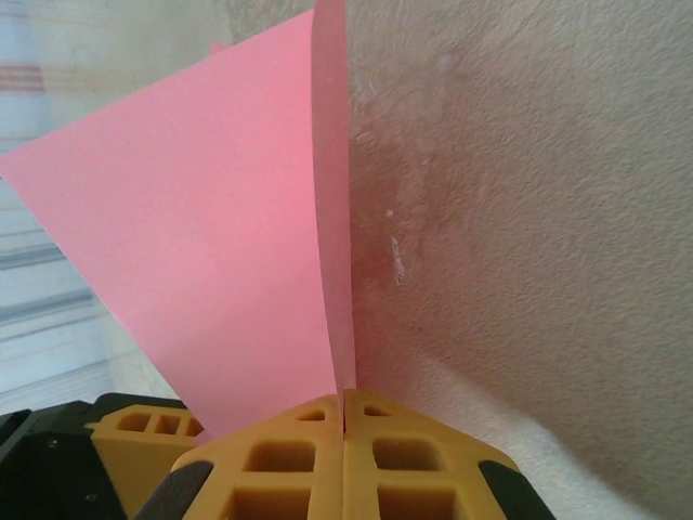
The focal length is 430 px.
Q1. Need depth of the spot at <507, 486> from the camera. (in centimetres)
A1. 5.7 cm, roughly.

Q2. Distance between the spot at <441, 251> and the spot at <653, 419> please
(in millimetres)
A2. approx 49 mm

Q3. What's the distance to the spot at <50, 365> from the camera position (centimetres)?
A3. Its depth is about 59.1 cm.

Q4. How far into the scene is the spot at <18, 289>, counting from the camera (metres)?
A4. The spot at <18, 289> sits about 0.551 m away.

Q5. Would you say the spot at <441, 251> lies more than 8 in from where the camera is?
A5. No

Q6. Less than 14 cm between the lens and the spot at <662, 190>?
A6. Yes

